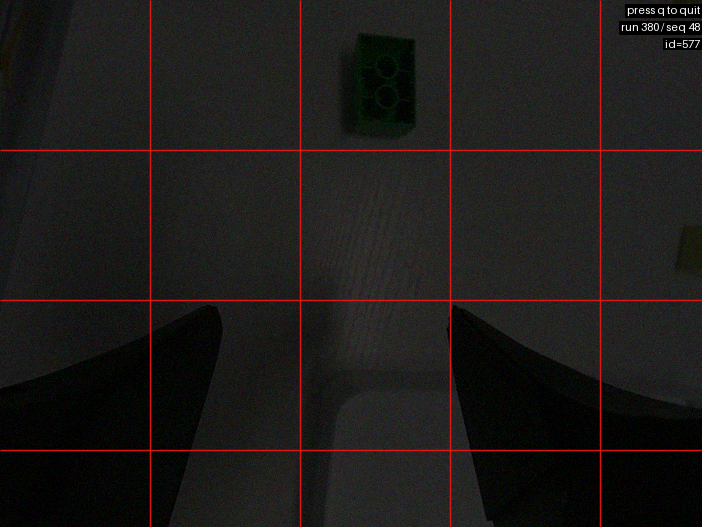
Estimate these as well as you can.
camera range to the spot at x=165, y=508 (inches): 4.2
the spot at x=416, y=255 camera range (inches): 10.1
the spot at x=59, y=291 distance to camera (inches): 8.5
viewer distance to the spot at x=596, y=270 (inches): 11.1
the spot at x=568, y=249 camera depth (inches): 11.0
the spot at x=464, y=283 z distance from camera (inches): 10.4
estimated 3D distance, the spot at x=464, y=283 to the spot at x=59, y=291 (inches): 8.8
